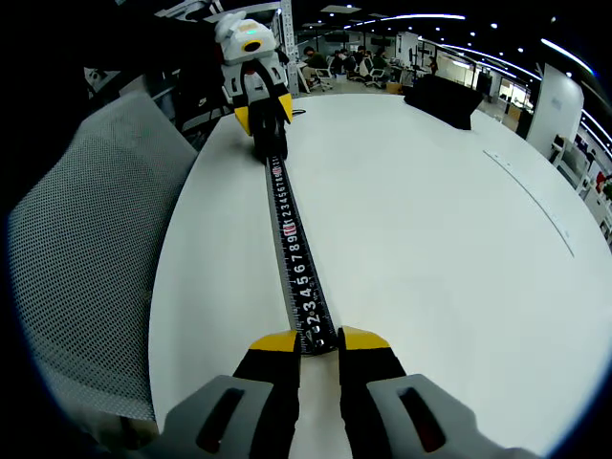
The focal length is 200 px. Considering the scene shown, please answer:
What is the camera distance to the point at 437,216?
0.188m

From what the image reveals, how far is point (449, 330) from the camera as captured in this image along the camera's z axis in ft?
0.381

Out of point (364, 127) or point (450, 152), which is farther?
point (364, 127)

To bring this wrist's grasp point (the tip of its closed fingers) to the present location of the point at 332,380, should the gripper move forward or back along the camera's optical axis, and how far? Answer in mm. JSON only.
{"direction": "back", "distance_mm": 19}

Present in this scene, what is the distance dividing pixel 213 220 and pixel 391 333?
0.205 metres

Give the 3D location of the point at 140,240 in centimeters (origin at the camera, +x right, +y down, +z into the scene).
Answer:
(-21.2, 0.6, 18.2)

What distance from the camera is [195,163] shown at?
309mm

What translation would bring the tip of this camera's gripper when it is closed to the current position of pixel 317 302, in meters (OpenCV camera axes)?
(-0.001, -0.016, 0.007)

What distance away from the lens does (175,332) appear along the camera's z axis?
0.128 meters

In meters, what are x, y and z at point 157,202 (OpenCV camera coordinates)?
(-0.224, -0.047, 0.226)

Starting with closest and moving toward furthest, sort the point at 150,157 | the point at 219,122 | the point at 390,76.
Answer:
1. the point at 150,157
2. the point at 219,122
3. the point at 390,76

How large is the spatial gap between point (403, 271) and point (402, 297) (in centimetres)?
2.4

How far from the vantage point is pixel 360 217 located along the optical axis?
0.194 metres

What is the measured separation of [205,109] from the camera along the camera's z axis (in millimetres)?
824

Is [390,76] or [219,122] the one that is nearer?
[219,122]

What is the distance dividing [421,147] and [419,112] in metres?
0.270

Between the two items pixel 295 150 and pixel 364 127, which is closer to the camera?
pixel 295 150

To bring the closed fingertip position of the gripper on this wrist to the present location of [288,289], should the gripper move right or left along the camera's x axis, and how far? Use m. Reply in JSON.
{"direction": "left", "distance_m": 0.022}

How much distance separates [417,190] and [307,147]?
0.579ft

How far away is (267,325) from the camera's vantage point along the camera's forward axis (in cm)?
13.4

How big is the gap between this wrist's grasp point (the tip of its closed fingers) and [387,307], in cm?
5.3

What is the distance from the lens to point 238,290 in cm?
15.3

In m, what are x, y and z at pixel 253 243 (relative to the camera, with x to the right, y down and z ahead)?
(-0.055, 0.008, 0.183)

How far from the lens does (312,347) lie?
0.364 feet

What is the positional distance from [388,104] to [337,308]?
0.578 meters

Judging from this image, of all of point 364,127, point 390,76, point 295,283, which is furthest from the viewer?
point 390,76

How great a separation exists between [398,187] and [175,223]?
10.85 inches
